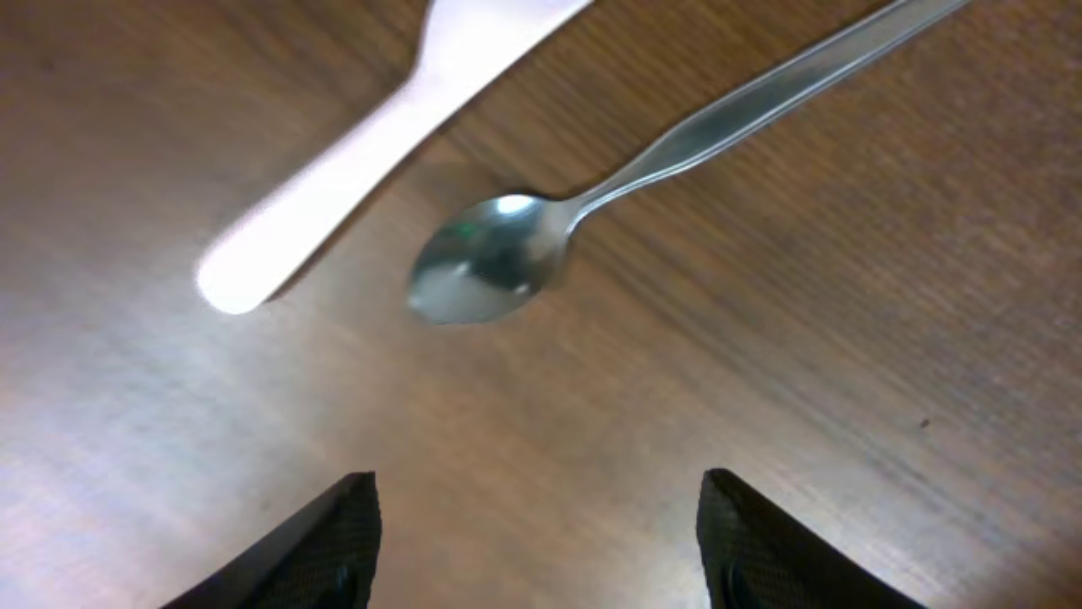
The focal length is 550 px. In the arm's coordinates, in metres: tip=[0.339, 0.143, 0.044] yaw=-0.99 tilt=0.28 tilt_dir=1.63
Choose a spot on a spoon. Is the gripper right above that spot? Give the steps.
Spoon: pixel (491, 259)
Where the gripper would land: (588, 372)
Gap right in the image ~ -0.026 m
Gap up in the image ~ 0.029 m
Image right, in the arm's axes = (cos(yaw), sin(yaw)) = (cos(-0.99), sin(-0.99)) = (0.549, -0.836)
Image up, in the arm's axes = (-sin(yaw), cos(yaw)) = (0.836, 0.549)
Move = gap right * image right + gap up * image up = -0.026 * (0.549, -0.836) + 0.029 * (0.836, 0.549) = (0.010, 0.038) m
Target = tip + move = (0.339, 0.143) + (0.010, 0.038) = (0.349, 0.181) m
Distance to move = sqrt(0.010**2 + 0.038**2) = 0.039 m
Lined up (within 0.02 m)? 0.039 >= 0.02, so no
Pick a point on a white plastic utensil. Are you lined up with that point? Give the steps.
White plastic utensil: pixel (482, 32)
Where the gripper would land: (588, 372)
Gap right in the image ~ -0.026 m
Gap up in the image ~ 0.081 m
Image right, in the arm's axes = (cos(yaw), sin(yaw)) = (cos(-0.99), sin(-0.99)) = (0.549, -0.836)
Image up, in the arm's axes = (-sin(yaw), cos(yaw)) = (0.836, 0.549)
Move = gap right * image right + gap up * image up = -0.026 * (0.549, -0.836) + 0.081 * (0.836, 0.549) = (0.053, 0.066) m
Target = tip + move = (0.339, 0.143) + (0.053, 0.066) = (0.392, 0.209) m
Distance to move = sqrt(0.053**2 + 0.066**2) = 0.085 m
Lined up (within 0.02 m)? 0.085 >= 0.02, so no
